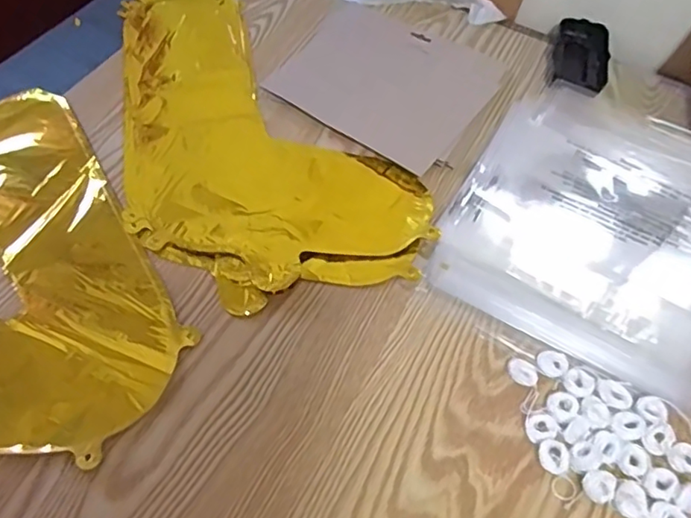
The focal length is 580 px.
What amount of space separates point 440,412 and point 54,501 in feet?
0.871

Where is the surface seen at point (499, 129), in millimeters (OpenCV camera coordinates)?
(147, -128, 580)

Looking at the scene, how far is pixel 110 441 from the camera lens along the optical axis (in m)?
0.390

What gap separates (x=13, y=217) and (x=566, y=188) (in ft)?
1.598

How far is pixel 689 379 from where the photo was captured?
1.505ft

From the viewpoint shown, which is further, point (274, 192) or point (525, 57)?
point (525, 57)

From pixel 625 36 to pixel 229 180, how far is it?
50.6 centimetres

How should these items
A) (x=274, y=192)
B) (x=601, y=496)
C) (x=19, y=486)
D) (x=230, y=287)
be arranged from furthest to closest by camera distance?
(x=274, y=192), (x=230, y=287), (x=601, y=496), (x=19, y=486)

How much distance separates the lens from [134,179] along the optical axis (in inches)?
20.18

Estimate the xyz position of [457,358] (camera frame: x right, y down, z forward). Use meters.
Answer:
(0.082, 0.074, 0.460)

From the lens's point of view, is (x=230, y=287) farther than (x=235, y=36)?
No

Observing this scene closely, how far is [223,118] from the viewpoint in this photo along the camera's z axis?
1.863 feet

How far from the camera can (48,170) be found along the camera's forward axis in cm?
49.8

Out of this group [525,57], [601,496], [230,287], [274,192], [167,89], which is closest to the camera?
[601,496]

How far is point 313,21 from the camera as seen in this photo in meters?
0.656

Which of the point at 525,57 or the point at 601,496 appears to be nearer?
the point at 601,496

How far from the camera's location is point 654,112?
0.635 meters

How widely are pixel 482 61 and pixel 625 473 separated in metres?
0.430

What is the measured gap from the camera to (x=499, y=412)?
44.1 cm

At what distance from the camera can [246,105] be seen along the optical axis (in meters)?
0.583

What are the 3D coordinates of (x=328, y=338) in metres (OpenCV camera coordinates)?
(-0.015, 0.060, 0.453)

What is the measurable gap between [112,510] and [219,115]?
36.4 centimetres

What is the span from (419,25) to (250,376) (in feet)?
1.511
